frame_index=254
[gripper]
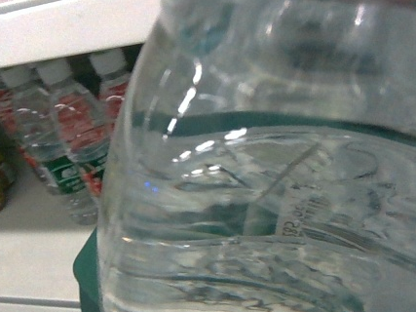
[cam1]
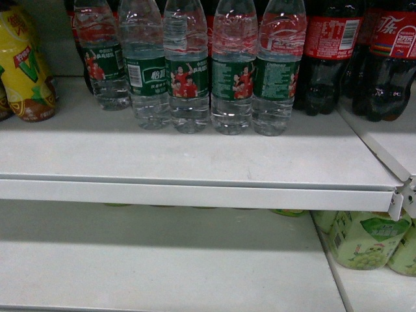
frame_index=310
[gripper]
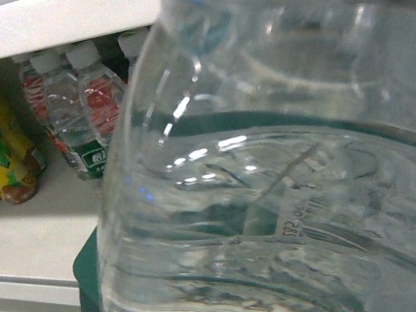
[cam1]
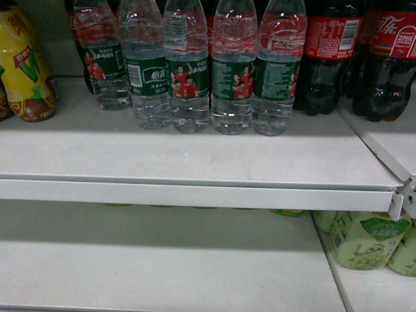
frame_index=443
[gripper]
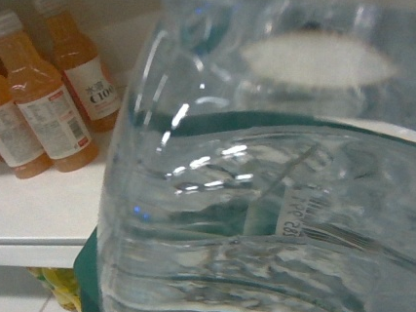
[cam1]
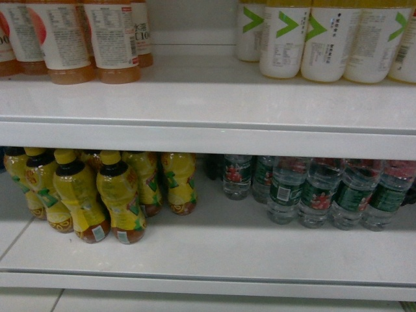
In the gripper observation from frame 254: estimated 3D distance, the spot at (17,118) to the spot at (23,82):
4.5 cm
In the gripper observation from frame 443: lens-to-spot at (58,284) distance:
61.0 cm
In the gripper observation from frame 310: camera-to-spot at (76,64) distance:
42.3 cm
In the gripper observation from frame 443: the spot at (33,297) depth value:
80.0 cm
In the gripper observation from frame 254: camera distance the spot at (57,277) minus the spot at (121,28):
25.6 cm
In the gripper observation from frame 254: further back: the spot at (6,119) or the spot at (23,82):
the spot at (6,119)
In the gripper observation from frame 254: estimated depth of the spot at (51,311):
43.8 cm
